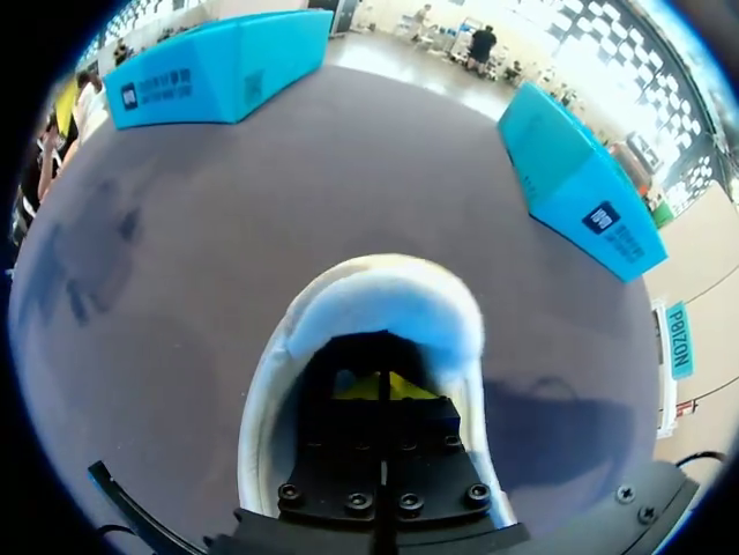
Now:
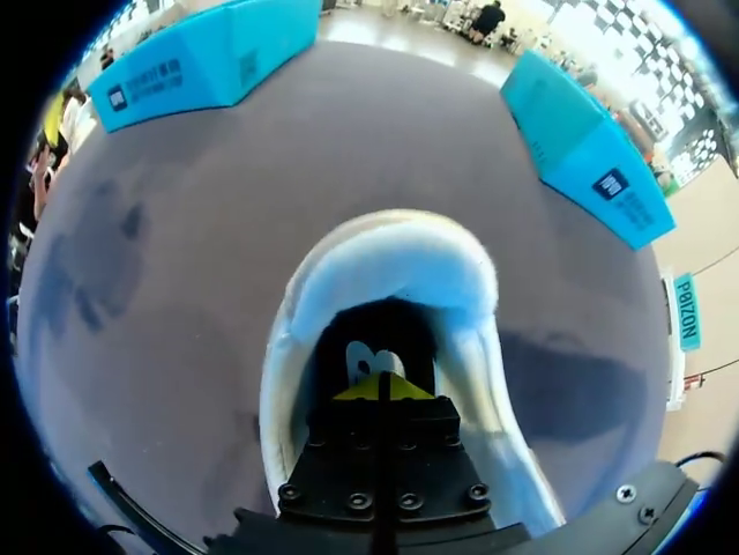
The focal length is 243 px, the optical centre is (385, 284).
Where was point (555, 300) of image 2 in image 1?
[539, 333]
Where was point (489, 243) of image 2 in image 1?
[474, 278]
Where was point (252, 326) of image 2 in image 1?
[234, 343]
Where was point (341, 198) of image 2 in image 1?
[330, 225]
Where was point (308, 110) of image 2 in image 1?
[308, 135]
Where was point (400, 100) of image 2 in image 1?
[397, 130]
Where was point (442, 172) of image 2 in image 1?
[432, 205]
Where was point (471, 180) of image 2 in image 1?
[460, 214]
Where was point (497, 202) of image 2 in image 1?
[484, 237]
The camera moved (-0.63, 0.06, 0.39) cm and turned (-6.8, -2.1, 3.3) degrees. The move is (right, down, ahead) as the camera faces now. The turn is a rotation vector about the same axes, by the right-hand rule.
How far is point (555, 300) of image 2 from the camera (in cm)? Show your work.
Match in image 1: (539, 333)
Lens distortion: too large to triangulate
Depth ≈ 20.4 cm
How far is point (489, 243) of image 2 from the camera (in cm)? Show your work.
Match in image 1: (474, 278)
Lens distortion: small
Corrected for the turn = (474, 278) rotated by (6.8, 2.1, -3.3) degrees = (484, 243)
Shift in x = 484 − 489 = -5 px, too small to triangulate
Depth ≈ 20.1 cm
